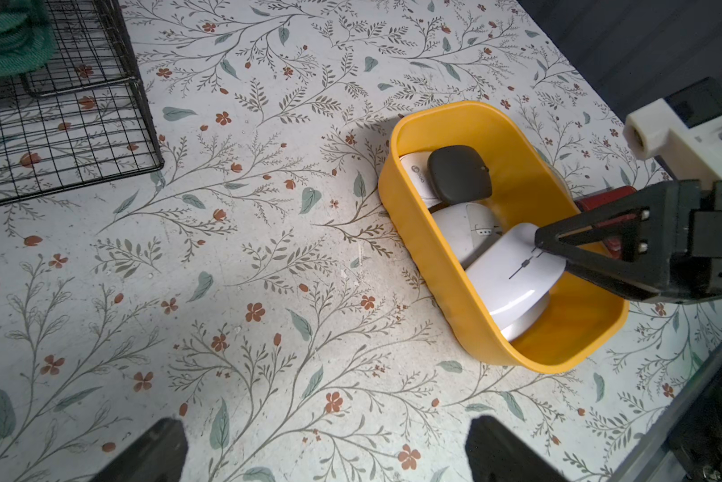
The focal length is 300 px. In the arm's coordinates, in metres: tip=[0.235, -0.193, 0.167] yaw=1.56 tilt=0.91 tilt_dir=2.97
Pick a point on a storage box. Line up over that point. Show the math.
Storage box: pixel (586, 312)
Spot straight below the gripper: (281, 416)
Error right in the picture ≈ 0.282 m
Error up in the picture ≈ 0.082 m
Picture right, in the arm's axes = (cos(yaw), sin(yaw)) = (cos(1.56), sin(1.56)) = (0.011, 1.000)
Picture up, in the arm's axes = (-sin(yaw), cos(yaw)) = (-1.000, 0.011)
Move = error right * picture right + error up * picture up = 0.282 * (0.011, 1.000) + 0.082 * (-1.000, 0.011) = (-0.079, 0.283) m
Target = tip + move = (0.235, -0.193) + (-0.079, 0.283) = (0.156, 0.090) m
Length of the move = sqrt((-0.079)^2 + 0.283^2) = 0.294 m
Lined up before the move (within 0.02 m)? 0.294 >= 0.02, so no
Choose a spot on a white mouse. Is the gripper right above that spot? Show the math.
White mouse: pixel (467, 223)
Spot straight below the gripper: (281, 416)
Error right in the picture ≈ 0.164 m
Error up in the picture ≈ 0.155 m
Picture right, in the arm's axes = (cos(yaw), sin(yaw)) = (cos(1.56), sin(1.56)) = (0.011, 1.000)
Picture up, in the arm's axes = (-sin(yaw), cos(yaw)) = (-1.000, 0.011)
Move = error right * picture right + error up * picture up = 0.164 * (0.011, 1.000) + 0.155 * (-1.000, 0.011) = (-0.153, 0.166) m
Target = tip + move = (0.235, -0.193) + (-0.153, 0.166) = (0.082, -0.027) m
Length of the move = sqrt((-0.153)^2 + 0.166^2) = 0.226 m
Lined up (within 0.02 m)? 0.226 >= 0.02, so no
